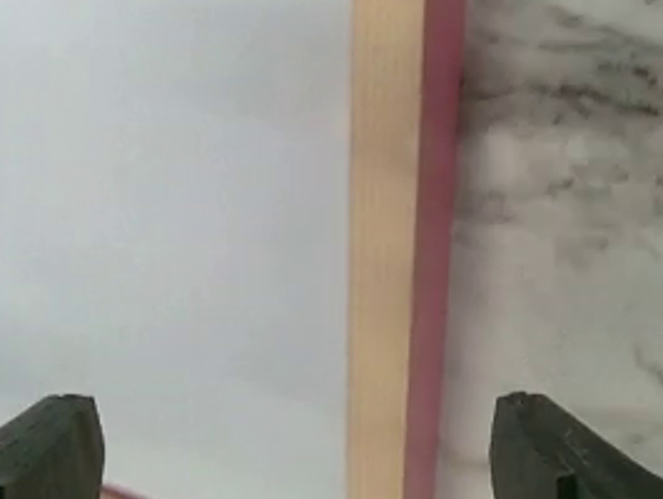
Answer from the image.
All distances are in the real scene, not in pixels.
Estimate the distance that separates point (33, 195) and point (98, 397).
6.6 cm
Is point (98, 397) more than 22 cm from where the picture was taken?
yes
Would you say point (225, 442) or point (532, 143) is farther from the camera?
point (225, 442)
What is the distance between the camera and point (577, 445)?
11.6 cm
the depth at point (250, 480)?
28.0 cm
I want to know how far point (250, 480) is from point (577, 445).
17.8 cm
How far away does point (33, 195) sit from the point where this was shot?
27.8 cm
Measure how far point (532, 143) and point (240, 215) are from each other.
7.8 cm
